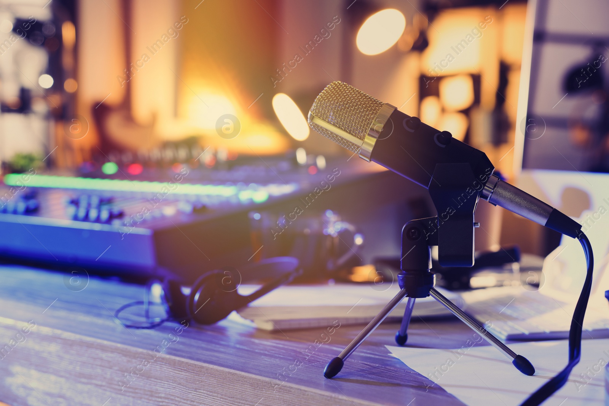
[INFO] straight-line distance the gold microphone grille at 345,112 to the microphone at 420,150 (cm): 6.5
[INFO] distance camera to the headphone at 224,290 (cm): 49.4
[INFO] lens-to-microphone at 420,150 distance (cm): 40.6
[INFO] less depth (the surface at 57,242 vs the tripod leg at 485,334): tripod leg at 485,334
